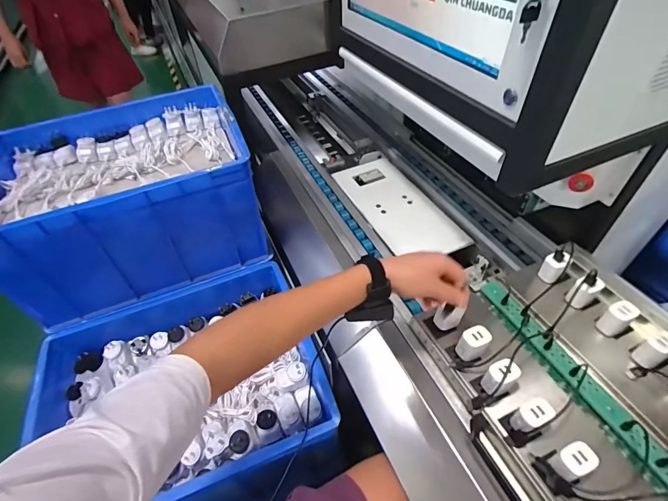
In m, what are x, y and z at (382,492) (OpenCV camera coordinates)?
(0.072, 0.369, 0.568)

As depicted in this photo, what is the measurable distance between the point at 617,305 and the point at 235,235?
0.721 meters

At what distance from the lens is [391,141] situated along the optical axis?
1.110 meters

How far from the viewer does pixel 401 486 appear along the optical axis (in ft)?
1.869

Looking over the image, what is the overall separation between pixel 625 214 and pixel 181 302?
99.8cm

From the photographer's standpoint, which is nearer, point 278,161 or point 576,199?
point 576,199

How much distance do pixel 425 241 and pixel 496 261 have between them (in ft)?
0.519

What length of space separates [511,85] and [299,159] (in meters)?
0.644

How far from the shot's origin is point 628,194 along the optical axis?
0.749 m

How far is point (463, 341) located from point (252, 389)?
1.449 ft

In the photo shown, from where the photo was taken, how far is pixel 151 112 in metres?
0.865

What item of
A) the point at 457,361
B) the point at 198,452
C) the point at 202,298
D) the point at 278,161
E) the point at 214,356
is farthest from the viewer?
the point at 278,161

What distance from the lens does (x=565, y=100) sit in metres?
0.478

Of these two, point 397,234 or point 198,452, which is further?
point 397,234

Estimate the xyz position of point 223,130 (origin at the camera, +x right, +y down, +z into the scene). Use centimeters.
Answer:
(-27.6, -29.8, 87.2)

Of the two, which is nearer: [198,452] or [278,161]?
[198,452]

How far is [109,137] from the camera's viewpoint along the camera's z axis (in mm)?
827

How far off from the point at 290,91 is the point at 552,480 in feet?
5.826

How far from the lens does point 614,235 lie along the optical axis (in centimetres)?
84.5

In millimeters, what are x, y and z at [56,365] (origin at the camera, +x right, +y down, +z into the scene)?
(-587, 243, 735)

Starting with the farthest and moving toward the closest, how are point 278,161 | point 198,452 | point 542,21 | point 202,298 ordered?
point 278,161 → point 202,298 → point 198,452 → point 542,21

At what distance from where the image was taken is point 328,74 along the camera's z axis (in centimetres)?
139.0

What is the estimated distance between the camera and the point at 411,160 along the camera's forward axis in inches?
41.40
